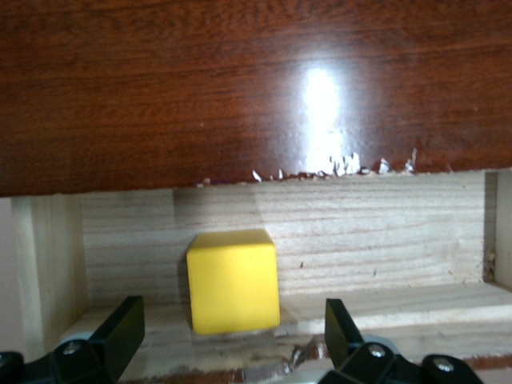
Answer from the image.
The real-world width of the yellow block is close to 0.05 m.
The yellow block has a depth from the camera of 0.17 m.
